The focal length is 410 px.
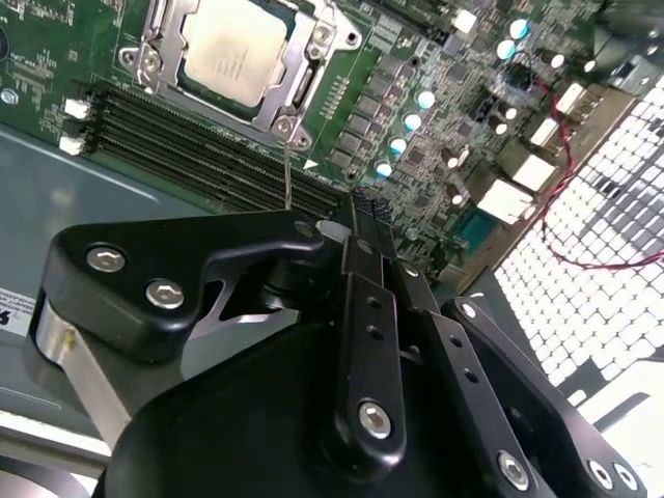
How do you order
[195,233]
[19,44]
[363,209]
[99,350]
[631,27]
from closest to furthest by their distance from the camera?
[99,350] < [195,233] < [363,209] < [631,27] < [19,44]

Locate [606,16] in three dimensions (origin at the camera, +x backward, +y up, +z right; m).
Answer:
(-0.183, 0.104, 0.124)

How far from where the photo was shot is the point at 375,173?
8.96 inches

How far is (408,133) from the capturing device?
0.21 meters

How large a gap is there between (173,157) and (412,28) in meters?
0.14

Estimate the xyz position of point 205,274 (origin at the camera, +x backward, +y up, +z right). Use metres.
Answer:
(-0.083, -0.006, -0.025)

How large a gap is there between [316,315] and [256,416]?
0.138 feet

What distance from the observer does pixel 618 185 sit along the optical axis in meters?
0.16

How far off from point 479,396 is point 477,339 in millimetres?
31

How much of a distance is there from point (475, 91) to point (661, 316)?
5.11 inches

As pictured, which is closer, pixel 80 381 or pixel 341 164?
pixel 80 381

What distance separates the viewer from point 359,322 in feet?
0.27

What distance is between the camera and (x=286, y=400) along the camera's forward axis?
0.222 ft

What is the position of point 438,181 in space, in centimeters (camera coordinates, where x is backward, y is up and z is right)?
(-22.9, 3.7, 6.0)

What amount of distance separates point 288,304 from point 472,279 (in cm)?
14.8

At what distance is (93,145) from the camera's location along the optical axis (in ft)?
0.71

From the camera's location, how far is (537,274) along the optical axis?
0.604 ft

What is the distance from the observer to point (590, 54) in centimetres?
19.1

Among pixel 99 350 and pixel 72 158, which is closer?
pixel 99 350

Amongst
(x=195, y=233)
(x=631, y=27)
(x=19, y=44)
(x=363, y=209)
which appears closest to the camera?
(x=195, y=233)

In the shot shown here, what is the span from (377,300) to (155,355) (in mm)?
48

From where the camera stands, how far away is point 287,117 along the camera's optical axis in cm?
20.8

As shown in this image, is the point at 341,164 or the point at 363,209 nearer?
the point at 363,209
